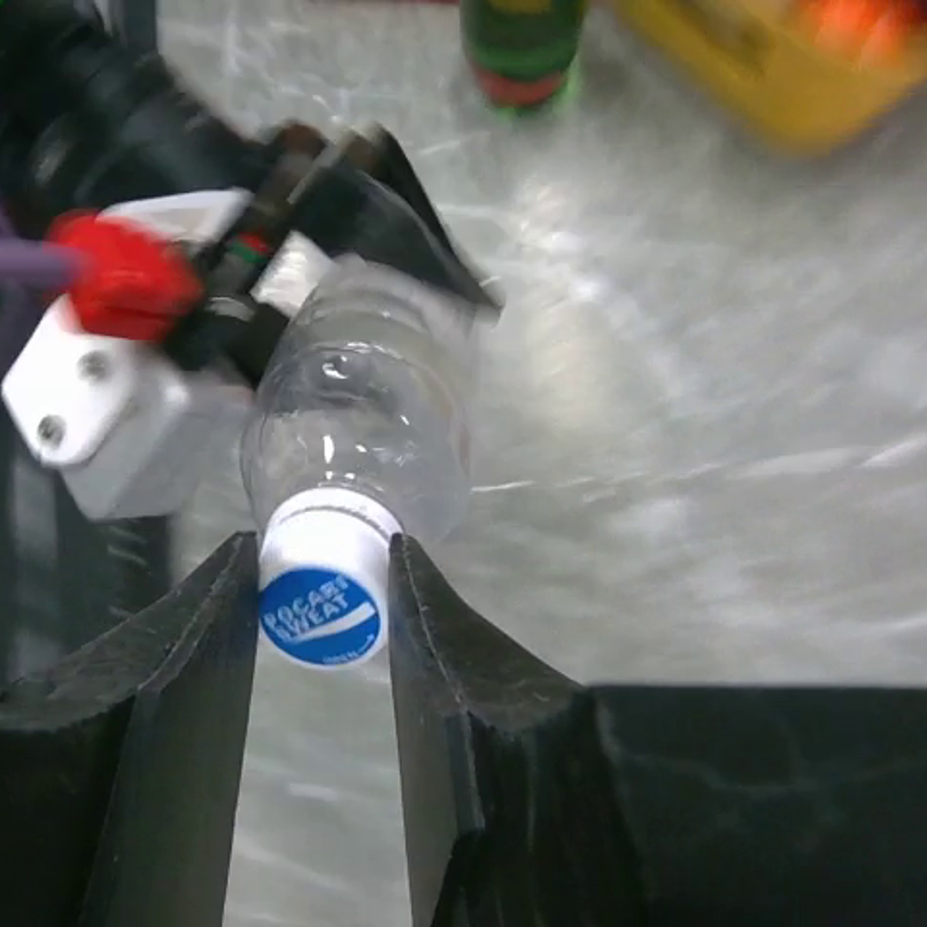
Prompt: Which would survive longer if the image were gradually cropped from the right: the bottle seen at (522, 43) or the cap seen at (325, 551)?
Response: the cap

Prompt: Looking from the camera, should the label 'the bottle seen at (522, 43) is on the left of the cap seen at (325, 551)' be rejected?
Response: yes

Prompt: Measuring in pixels up from the bottom edge of the photo, is the bottle seen at (522, 43) at a greater height than the cap seen at (325, 551)?
Response: yes

